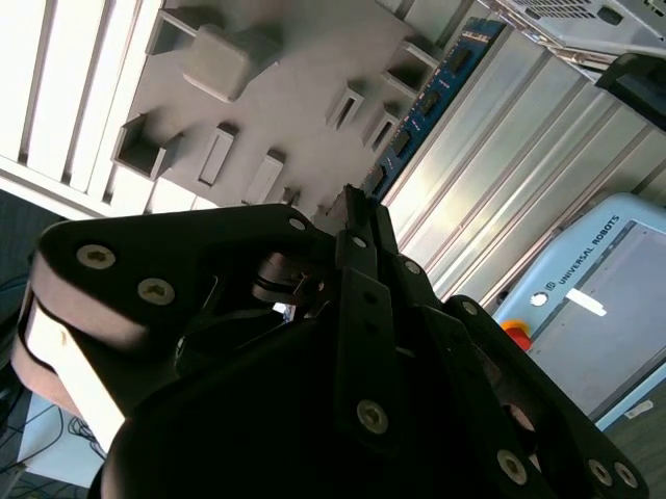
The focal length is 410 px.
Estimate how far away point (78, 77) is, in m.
0.34
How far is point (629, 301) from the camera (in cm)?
42.0
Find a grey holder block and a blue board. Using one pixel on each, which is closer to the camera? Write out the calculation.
Grey holder block: at (147, 158), depth ~ 35.5 cm
Blue board: at (480, 35), depth ~ 14.4 cm
Compare the depths: 14.4 < 35.5
Closer to the camera: blue board
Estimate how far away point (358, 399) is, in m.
0.07
